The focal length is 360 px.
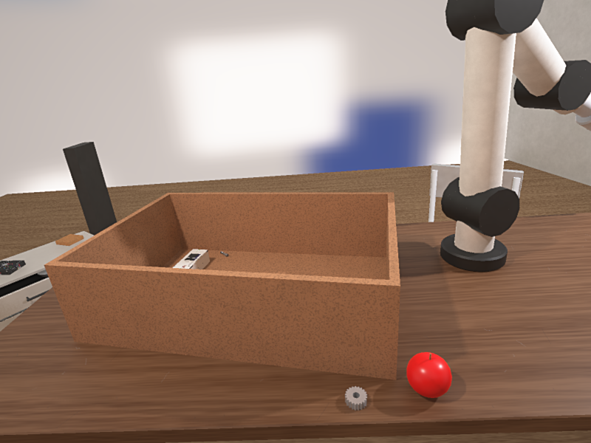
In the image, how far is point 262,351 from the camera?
0.587m

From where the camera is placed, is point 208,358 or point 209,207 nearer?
point 208,358

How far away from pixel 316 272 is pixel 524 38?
2.086 feet

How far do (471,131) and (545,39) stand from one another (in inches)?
9.16

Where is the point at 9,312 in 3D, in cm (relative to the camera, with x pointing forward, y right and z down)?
(158.7, -127.6, 40.7)

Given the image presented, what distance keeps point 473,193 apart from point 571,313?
0.285 m

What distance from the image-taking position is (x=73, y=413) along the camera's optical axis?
1.755ft

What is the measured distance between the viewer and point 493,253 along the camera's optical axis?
809mm

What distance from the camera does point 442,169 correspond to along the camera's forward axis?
1.874 metres

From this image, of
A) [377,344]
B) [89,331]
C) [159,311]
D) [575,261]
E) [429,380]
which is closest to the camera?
[429,380]

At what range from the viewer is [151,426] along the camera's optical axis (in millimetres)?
505

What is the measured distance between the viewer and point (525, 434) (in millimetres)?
1374

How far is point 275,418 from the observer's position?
0.502m

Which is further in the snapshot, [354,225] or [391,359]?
[354,225]

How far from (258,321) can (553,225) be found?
902 millimetres

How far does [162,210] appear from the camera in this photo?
933mm

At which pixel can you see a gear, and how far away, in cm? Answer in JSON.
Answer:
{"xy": [356, 398], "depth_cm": 50.9}

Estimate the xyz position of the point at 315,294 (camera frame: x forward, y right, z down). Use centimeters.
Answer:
(51.9, 3.0, 10.6)
